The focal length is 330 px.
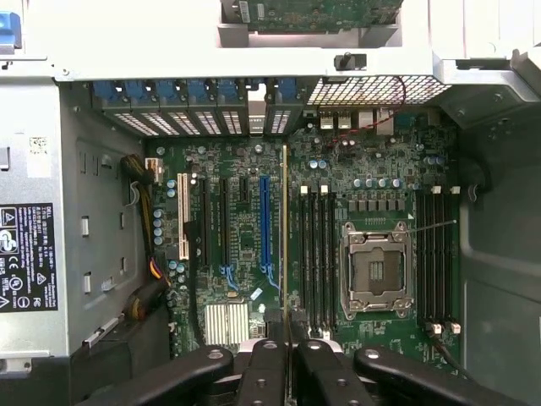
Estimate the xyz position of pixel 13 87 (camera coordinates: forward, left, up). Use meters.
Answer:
(0.192, 0.149, 0.070)

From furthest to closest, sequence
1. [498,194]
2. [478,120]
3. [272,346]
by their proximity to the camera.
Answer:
[498,194]
[478,120]
[272,346]

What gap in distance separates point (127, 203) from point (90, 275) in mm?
85

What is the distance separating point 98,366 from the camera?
0.694ft

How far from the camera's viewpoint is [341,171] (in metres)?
0.348

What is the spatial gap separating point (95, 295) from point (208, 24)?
11.54 inches

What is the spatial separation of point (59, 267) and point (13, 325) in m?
0.044

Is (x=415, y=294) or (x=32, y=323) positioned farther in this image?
(x=415, y=294)

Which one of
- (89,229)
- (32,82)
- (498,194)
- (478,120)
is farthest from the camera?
(498,194)

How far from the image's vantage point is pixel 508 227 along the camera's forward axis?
11.50 inches

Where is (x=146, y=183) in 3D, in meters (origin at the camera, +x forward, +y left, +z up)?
(0.290, 0.107, 0.021)

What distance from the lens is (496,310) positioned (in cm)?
30.4

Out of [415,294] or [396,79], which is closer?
[396,79]

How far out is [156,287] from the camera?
0.284m

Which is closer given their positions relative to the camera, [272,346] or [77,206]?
[272,346]

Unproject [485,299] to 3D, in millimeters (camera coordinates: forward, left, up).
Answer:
(318, -208, -89)

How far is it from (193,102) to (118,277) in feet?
0.511

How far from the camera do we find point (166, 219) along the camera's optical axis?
1.123 feet

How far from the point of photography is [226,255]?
0.335 m

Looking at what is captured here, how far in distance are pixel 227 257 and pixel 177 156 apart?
116 mm

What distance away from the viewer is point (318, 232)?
347mm

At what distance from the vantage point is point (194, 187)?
1.122 ft

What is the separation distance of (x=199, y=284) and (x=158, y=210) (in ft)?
0.285
